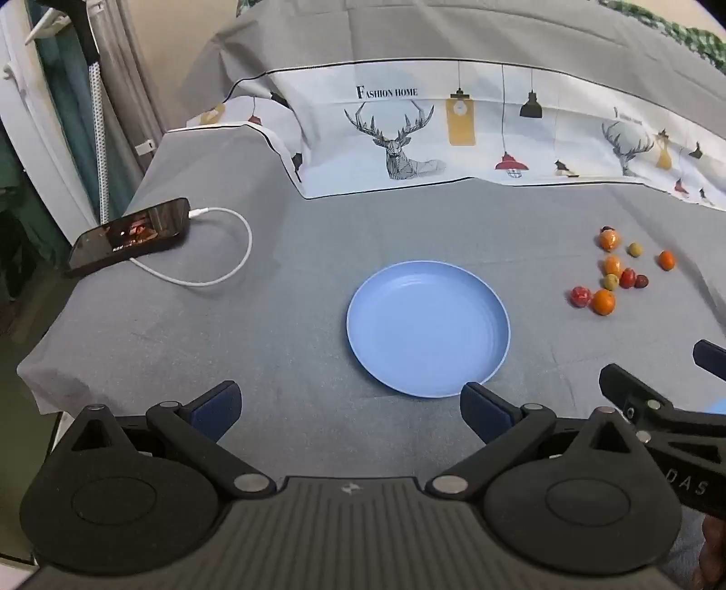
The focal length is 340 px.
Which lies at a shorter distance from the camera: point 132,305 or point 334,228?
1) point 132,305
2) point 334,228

1) point 132,305

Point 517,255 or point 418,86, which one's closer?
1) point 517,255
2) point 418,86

1) point 517,255

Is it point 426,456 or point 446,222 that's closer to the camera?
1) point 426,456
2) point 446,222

1) point 426,456

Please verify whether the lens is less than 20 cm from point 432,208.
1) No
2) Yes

1) No

